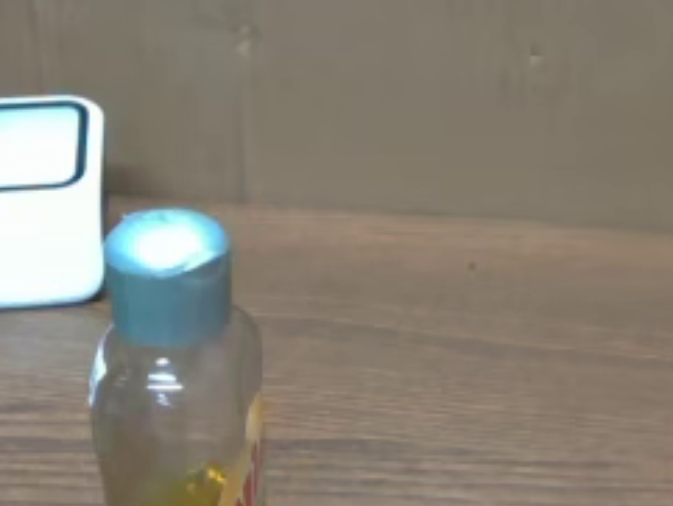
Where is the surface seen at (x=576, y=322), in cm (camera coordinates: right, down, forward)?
(13.5, 3.9, 50.7)

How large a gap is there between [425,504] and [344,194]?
30.8 centimetres

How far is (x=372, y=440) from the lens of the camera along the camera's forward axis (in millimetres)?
411

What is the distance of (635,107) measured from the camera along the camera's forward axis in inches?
22.88

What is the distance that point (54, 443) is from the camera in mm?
408

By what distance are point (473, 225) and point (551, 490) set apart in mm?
272

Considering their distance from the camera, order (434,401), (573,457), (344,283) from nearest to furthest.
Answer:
(573,457) → (434,401) → (344,283)

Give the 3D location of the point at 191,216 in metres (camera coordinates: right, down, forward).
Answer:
(-0.036, -0.009, 0.226)

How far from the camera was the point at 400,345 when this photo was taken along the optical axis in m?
0.48

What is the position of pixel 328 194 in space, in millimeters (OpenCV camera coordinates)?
(-6, -42, 645)

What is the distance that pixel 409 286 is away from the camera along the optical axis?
21.45 inches

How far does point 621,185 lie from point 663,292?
9.5 cm

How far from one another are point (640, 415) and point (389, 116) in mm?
273

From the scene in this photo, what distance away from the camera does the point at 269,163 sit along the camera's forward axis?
0.64m

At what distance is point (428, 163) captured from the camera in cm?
62.2

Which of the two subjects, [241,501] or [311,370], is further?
[311,370]

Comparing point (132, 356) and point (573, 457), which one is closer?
point (132, 356)

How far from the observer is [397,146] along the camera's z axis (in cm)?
62.1

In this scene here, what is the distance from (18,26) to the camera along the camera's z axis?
0.63 m

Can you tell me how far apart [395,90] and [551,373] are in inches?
9.19

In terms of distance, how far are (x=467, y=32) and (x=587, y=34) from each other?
7.5 cm

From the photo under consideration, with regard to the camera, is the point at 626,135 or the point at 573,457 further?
the point at 626,135

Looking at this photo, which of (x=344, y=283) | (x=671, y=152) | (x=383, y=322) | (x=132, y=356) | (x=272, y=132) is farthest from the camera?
(x=272, y=132)
